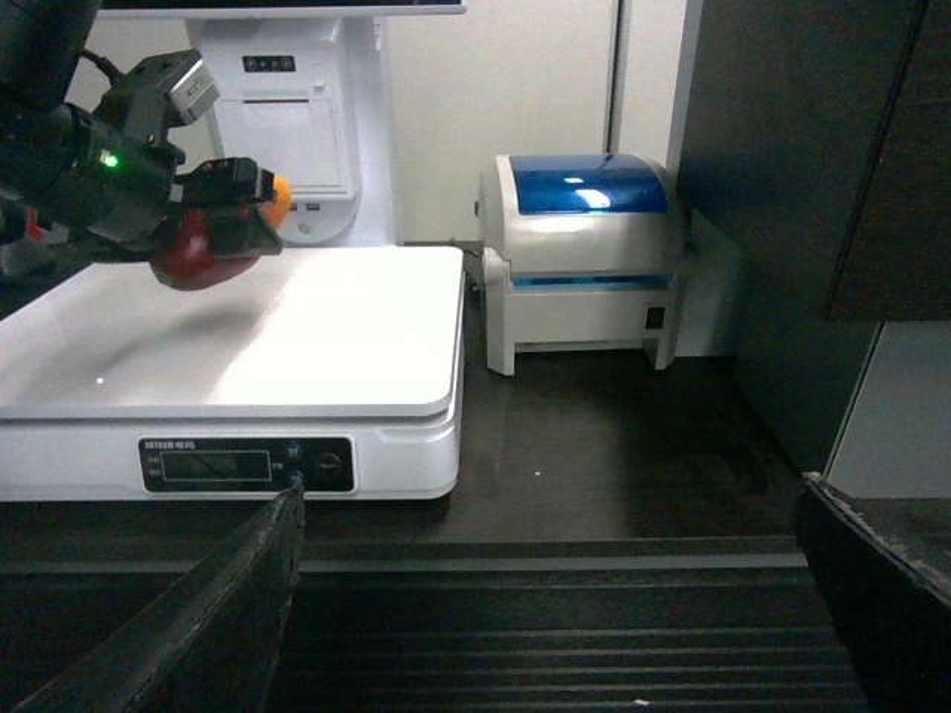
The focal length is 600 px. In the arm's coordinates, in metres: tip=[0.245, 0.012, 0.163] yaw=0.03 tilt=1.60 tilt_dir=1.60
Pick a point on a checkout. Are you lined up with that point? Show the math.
Checkout: at (565, 654)
Where the gripper would land, going straight down: below the picture
Offset right in the picture ≈ 0.046 m
Offset up in the picture ≈ 0.197 m
Picture right, in the arm's axes = (cos(yaw), sin(yaw)) = (cos(0.03), sin(0.03)) = (1.000, 0.030)
Picture up, in the arm's axes = (-sin(yaw), cos(yaw)) = (-0.030, 1.000)
Move = offset right × picture right + offset up × picture up = 0.046 × (1.000, 0.030) + 0.197 × (-0.030, 1.000) = (0.040, 0.198) m
Goal = tip + move = (0.245, 0.012) + (0.040, 0.198) = (0.285, 0.210) m
Length of the move = √(0.040² + 0.198²) = 0.202 m
Lined up (within 0.02 m)? 0.202 ≥ 0.02, so no
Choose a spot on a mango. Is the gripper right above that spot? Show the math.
Mango: at (201, 257)
Where the gripper would land, going straight down: below the picture
Offset right in the picture ≈ -0.183 m
Offset up in the picture ≈ 0.265 m
Picture right, in the arm's axes = (cos(yaw), sin(yaw)) = (cos(0.03), sin(0.03)) = (1.000, 0.030)
Picture up, in the arm's axes = (-sin(yaw), cos(yaw)) = (-0.030, 1.000)
Move = offset right × picture right + offset up × picture up = -0.183 × (1.000, 0.030) + 0.265 × (-0.030, 1.000) = (-0.191, 0.260) m
Goal = tip + move = (0.245, 0.012) + (-0.191, 0.260) = (0.054, 0.272) m
Length of the move = √((-0.191)² + 0.260²) = 0.323 m
Lined up (within 0.02 m)? 0.323 ≥ 0.02, so no
